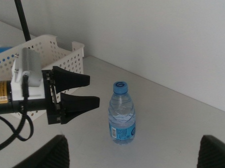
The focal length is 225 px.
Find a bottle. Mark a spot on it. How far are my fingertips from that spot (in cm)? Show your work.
Where the fingertips would meet: pixel (133, 151), depth ≈ 11.9 cm
Bottle: pixel (122, 115), depth ≈ 49.9 cm
Ahead = object depth - fingertip depth = 49.9 - 11.9 = 38.0 cm
Right of the fingertips ≈ 0.0 cm
Down from the fingertips ≈ 2.3 cm
Total distance = √(ahead² + right² + down²) = √(38.0² + 0.0² + 2.3²) = 38.1 cm
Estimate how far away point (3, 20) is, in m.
1.280
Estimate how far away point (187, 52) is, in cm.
63.3
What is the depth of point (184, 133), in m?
0.603
